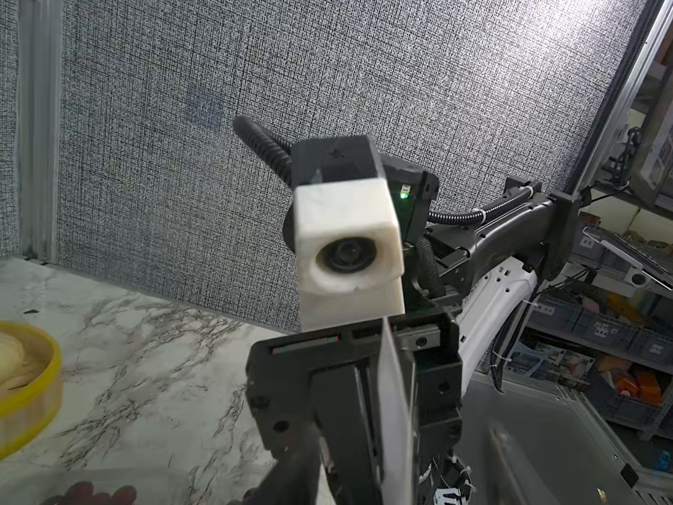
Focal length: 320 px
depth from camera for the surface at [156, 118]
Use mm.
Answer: About 666 millimetres
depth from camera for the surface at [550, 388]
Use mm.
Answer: About 742 millimetres
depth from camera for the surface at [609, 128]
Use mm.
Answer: About 532 millimetres
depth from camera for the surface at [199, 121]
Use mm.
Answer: About 659 millimetres
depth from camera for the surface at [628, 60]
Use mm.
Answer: About 512 millimetres
